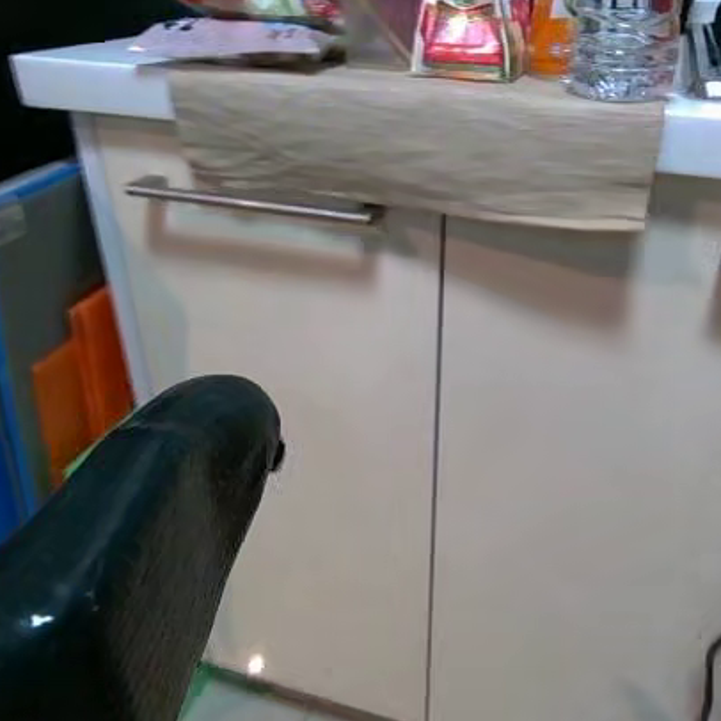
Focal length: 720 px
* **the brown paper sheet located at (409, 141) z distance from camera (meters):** 0.48
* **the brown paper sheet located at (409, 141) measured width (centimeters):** 9
